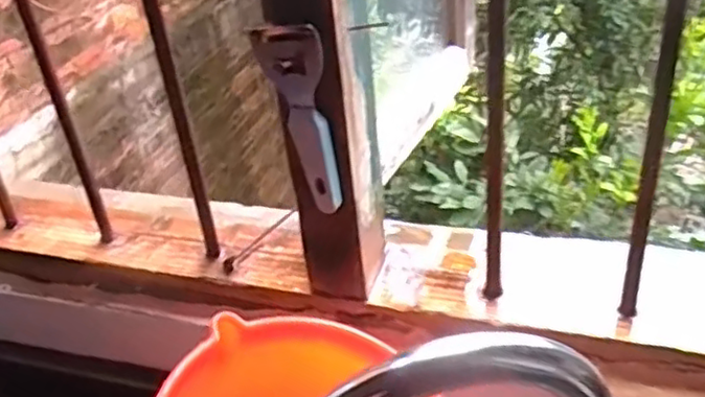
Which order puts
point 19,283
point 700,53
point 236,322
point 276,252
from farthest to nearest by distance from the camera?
point 700,53 > point 19,283 > point 276,252 > point 236,322

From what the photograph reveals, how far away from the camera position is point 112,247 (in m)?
0.676

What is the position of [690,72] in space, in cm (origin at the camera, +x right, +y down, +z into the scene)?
(121.6, -45.3, 248.6)

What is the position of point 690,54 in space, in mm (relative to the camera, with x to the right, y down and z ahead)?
(1214, -516, 2483)

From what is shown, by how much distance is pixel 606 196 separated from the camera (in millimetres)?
2551

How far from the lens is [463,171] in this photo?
9.590ft

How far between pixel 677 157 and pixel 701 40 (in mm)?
431

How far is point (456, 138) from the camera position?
2939 mm

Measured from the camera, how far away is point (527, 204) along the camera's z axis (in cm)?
281.4

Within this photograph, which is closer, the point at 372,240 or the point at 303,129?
the point at 303,129

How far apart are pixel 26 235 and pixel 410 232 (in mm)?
402

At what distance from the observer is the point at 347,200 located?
532 millimetres

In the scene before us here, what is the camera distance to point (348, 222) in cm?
54.4

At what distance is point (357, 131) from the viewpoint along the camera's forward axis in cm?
51.8

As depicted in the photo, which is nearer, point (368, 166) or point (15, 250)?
point (368, 166)

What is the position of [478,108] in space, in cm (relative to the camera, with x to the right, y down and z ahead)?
(53.2, -38.2, 291.9)

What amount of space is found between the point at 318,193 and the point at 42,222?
356mm

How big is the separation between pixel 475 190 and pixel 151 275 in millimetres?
2342

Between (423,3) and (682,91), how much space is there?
1862mm

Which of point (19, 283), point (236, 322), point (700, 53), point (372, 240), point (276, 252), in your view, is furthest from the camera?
point (700, 53)

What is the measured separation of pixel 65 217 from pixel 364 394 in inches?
20.54

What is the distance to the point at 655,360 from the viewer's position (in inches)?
20.47

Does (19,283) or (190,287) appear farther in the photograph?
(19,283)
